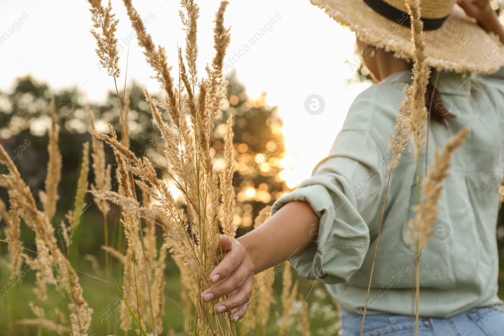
Distance from the shirt collar at column 443, row 81 to the spot at column 350, row 246?
=> 45.2 cm
In this image, which is closer: the shirt collar at column 443, row 81 or the spot at column 350, row 246?
=> the spot at column 350, row 246
Is the spot at column 191, row 195 less than 80 cm out from the lens? Reply YES or NO.
=> YES
